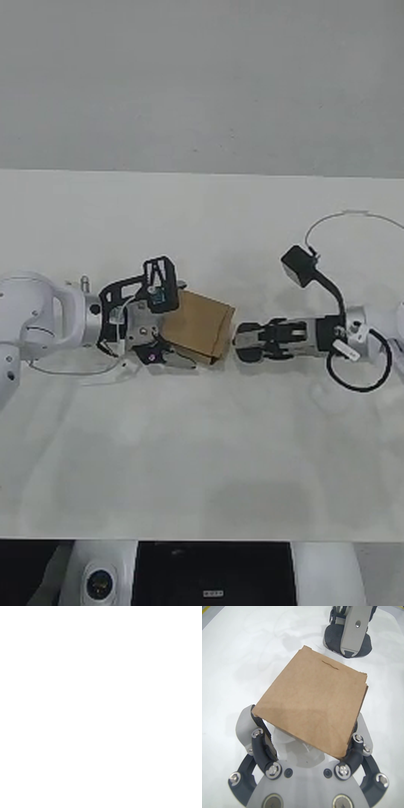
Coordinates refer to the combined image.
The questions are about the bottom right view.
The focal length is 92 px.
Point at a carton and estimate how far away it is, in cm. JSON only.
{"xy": [315, 698], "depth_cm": 8.3}
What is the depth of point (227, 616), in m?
0.213
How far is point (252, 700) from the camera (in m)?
0.154
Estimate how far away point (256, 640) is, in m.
0.196
